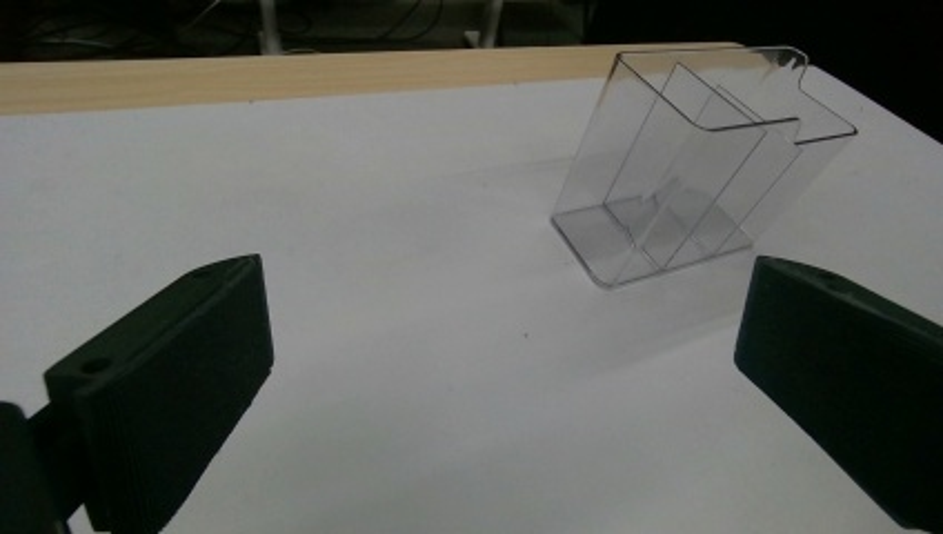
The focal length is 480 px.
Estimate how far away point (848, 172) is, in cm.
39.4
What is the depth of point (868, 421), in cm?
6.8
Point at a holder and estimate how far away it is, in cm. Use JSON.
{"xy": [712, 139], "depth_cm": 19.1}
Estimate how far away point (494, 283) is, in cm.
25.0
